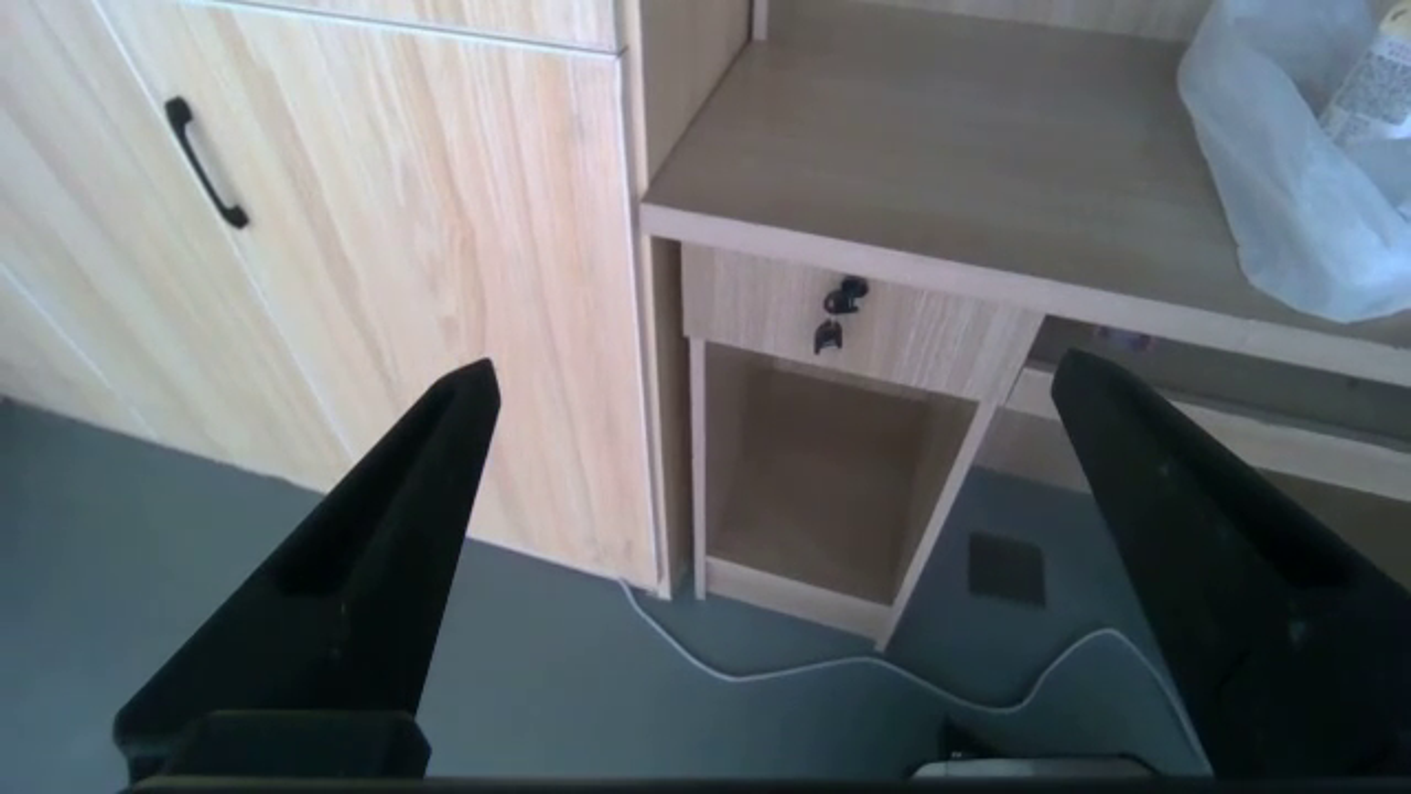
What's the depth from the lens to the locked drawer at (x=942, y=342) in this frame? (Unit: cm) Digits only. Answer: 59.5
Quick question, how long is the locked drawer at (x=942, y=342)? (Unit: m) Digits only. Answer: 0.287
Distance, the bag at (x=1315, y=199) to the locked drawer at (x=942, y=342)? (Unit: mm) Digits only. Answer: 254
